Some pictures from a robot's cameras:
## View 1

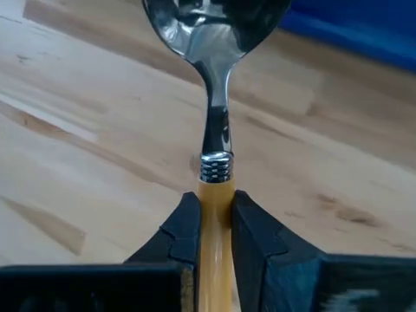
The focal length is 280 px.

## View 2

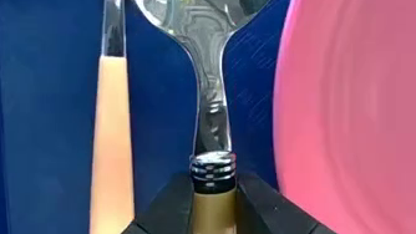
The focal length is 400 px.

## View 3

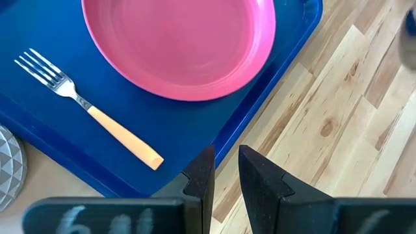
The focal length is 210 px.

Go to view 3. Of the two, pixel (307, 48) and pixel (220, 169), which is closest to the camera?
pixel (220, 169)
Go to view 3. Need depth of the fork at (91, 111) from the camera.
10.0 inches
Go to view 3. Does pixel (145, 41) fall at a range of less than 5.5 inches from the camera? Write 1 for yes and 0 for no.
0
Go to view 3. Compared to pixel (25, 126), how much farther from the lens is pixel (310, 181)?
4.2 inches
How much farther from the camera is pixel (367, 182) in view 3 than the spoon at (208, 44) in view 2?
10.5 inches
